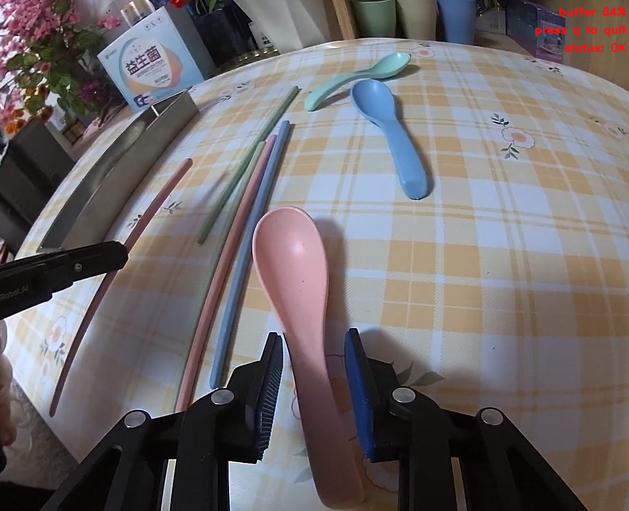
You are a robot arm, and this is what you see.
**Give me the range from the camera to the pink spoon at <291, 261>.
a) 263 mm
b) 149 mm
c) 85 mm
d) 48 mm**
b)

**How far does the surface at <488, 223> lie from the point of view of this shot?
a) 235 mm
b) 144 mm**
b)

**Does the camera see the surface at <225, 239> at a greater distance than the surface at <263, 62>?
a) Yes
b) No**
b)

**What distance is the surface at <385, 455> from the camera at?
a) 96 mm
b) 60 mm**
b)

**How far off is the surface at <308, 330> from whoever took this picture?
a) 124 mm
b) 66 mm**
a)

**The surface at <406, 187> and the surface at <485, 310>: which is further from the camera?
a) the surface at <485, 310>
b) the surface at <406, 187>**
b)

